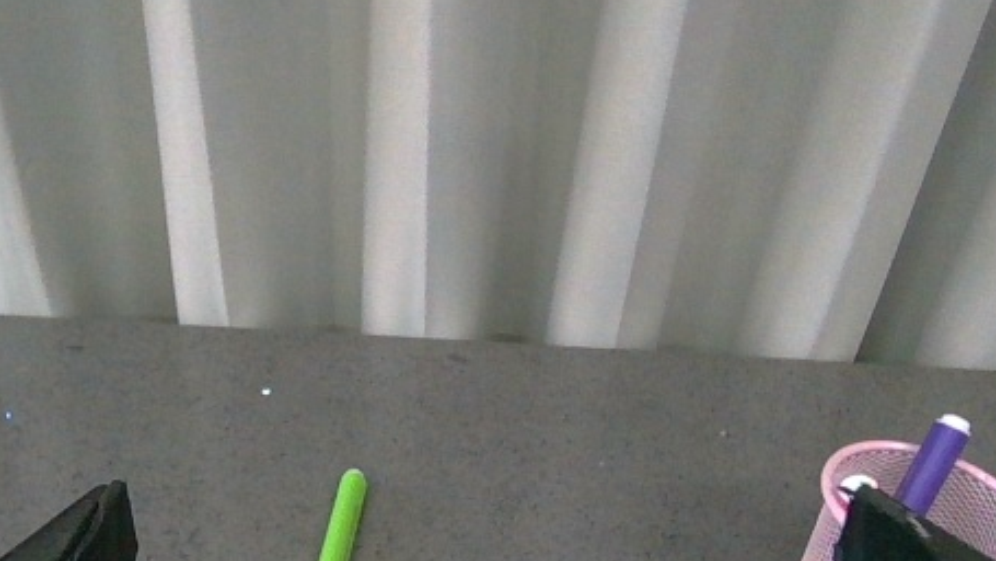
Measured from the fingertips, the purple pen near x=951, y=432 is 26.5 centimetres away.
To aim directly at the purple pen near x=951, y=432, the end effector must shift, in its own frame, down.
